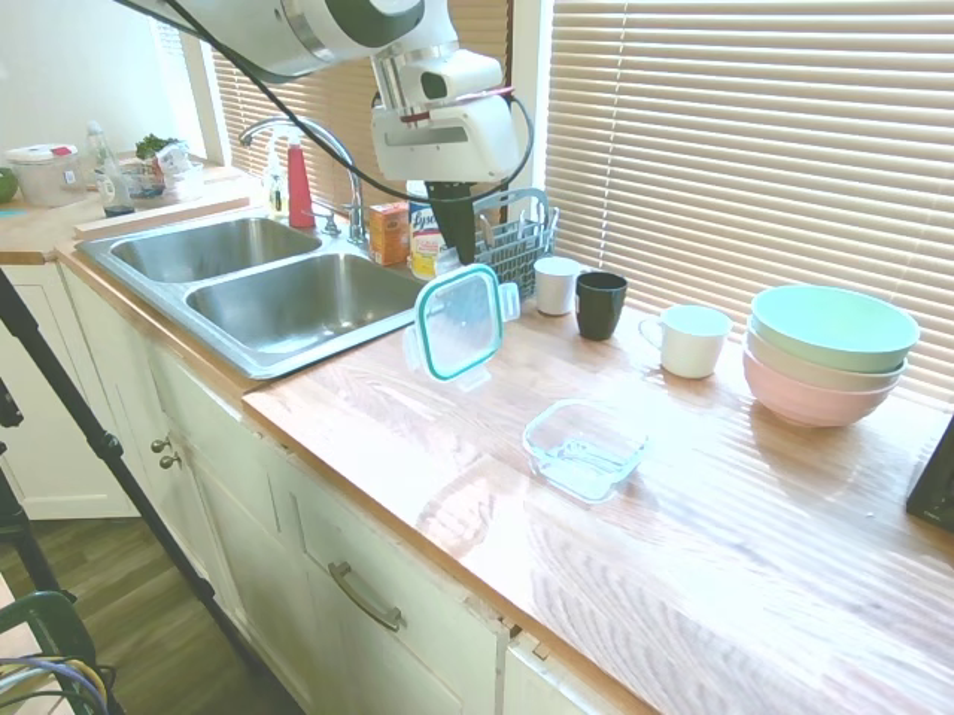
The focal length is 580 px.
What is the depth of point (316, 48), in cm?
48.2
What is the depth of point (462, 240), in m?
0.649
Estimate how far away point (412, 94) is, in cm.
54.7
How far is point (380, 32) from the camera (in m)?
0.470
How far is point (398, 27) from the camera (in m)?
0.482
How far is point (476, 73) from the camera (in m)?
0.523
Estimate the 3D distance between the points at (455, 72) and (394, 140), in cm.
14.6
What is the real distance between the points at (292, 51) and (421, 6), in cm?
11.5
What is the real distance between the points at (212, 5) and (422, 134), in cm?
21.2
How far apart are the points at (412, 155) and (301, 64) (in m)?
0.148
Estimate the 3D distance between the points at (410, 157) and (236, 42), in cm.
19.5
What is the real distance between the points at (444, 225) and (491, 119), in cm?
14.9
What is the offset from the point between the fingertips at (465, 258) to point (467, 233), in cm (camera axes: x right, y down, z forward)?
0.2, -2.4, -2.5
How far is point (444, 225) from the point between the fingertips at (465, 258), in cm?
4.5
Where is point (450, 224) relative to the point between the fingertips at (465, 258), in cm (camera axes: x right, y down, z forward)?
-1.6, -3.3, -2.9
